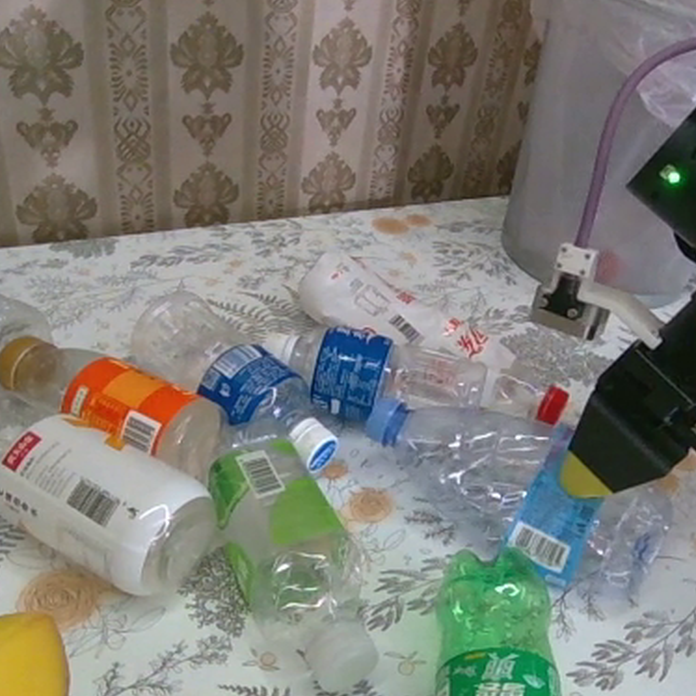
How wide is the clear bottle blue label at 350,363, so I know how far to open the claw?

Side to side, the width of the clear bottle blue label at 350,363 is about 1.9 inches.

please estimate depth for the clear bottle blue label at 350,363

The distance between the camera and the clear bottle blue label at 350,363 comes out to 19.6 inches.

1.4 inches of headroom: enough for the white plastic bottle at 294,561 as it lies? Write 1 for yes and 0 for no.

0

